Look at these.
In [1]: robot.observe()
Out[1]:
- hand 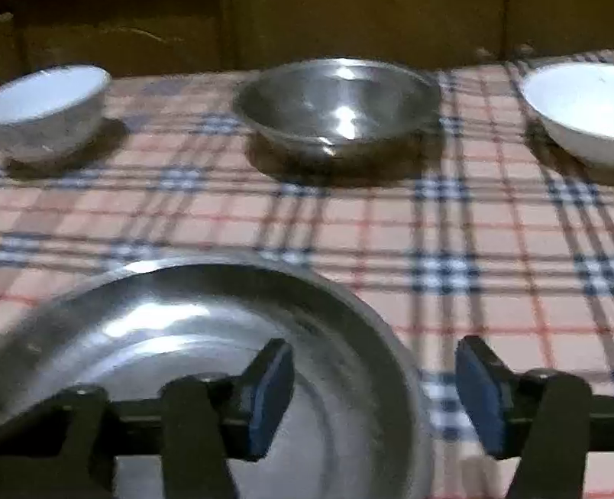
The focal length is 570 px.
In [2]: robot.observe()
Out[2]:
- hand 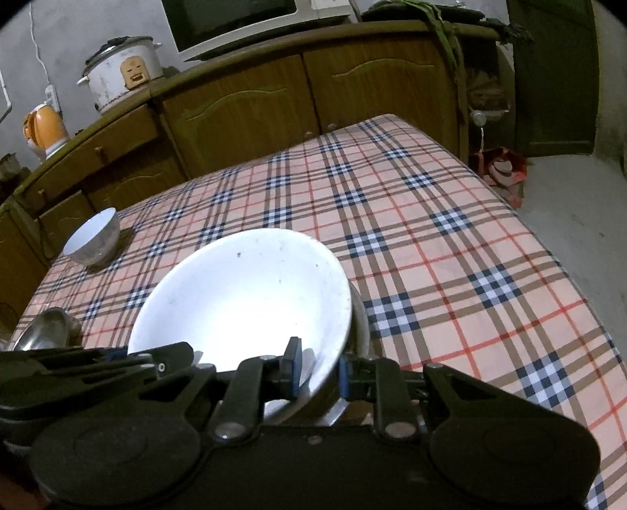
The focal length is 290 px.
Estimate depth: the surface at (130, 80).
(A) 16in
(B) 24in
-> B
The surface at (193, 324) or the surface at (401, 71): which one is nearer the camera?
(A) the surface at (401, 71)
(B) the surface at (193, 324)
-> B
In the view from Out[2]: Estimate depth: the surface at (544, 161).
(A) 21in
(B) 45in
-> B
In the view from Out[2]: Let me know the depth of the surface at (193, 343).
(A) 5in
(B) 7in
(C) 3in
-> B
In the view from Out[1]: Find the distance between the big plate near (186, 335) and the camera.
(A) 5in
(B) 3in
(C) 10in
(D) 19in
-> C
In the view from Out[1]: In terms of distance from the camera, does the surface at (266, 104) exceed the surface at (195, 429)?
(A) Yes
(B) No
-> A
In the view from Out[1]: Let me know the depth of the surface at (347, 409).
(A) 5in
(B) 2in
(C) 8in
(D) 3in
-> C
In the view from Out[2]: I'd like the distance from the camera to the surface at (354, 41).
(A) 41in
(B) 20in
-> B
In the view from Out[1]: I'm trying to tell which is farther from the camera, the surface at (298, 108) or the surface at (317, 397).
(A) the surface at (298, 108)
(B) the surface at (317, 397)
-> A
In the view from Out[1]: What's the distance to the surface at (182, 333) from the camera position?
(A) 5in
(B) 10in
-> B
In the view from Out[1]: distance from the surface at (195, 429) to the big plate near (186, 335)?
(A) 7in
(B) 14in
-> A
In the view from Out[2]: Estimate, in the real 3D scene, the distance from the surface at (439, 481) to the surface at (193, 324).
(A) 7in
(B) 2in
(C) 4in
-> A
